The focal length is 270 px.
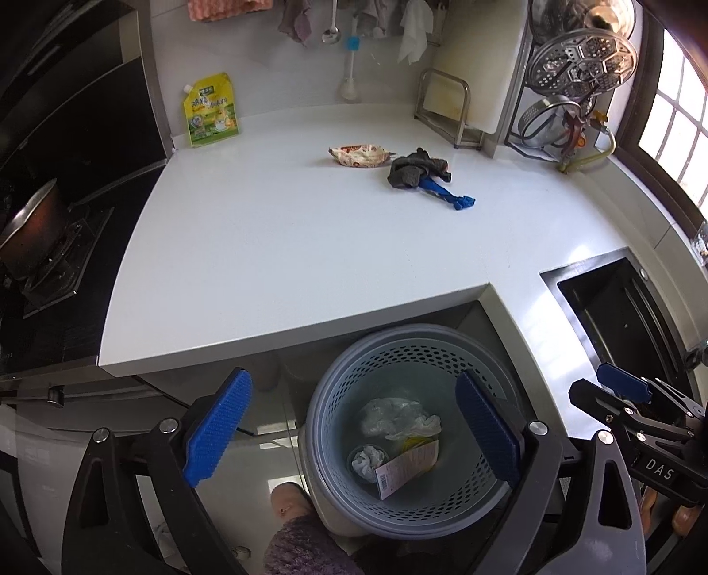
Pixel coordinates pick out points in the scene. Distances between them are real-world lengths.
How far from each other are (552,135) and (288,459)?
4.135ft

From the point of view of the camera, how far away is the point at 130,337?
0.753 ft

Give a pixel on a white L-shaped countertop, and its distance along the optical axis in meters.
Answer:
(309, 247), 0.314 meters

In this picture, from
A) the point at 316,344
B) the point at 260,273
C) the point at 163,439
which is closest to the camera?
the point at 163,439

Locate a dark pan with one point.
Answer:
[31, 225]

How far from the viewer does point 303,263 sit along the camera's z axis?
29.9 cm

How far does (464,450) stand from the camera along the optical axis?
38.2 cm

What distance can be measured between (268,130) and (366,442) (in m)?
0.72

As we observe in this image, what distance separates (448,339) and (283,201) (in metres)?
0.30

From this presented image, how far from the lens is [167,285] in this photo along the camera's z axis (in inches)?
10.71

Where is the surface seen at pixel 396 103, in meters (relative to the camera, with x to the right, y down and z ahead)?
(0.117, -0.534, 0.607)

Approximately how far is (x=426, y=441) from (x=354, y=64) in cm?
86.6

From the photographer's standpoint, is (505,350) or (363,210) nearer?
(505,350)

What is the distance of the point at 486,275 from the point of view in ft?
0.99

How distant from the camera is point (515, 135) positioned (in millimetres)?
457

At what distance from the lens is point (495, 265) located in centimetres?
31.4

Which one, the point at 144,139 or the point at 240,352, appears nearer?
the point at 240,352

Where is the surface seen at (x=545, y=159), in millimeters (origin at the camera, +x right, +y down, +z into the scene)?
(450, -321, 460)

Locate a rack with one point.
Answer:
[575,74]

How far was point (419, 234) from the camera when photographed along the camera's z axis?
1.105 ft
